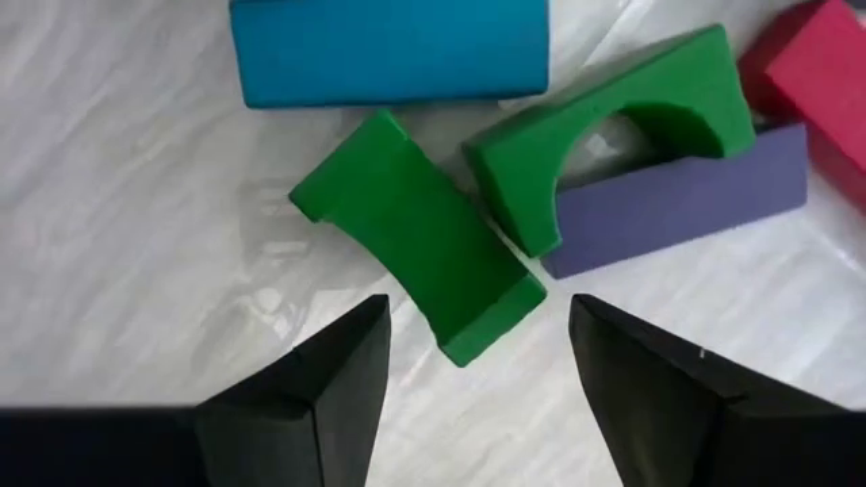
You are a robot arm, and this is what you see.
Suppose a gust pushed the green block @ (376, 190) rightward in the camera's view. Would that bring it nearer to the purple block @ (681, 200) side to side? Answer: Yes.
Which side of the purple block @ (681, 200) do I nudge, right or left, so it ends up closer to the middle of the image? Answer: Right.
